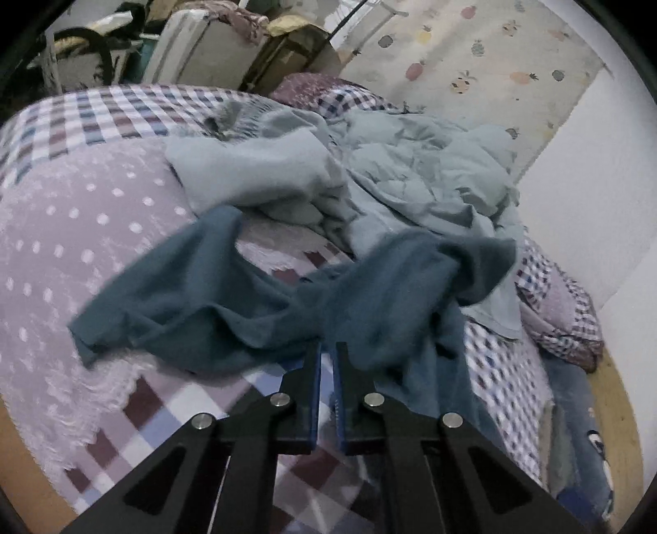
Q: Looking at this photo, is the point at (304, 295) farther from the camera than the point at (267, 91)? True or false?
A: False
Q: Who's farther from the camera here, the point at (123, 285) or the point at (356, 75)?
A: point at (356, 75)
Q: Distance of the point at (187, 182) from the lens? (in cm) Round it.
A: 17
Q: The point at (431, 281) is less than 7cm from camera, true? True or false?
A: False
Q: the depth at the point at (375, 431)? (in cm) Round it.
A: 7
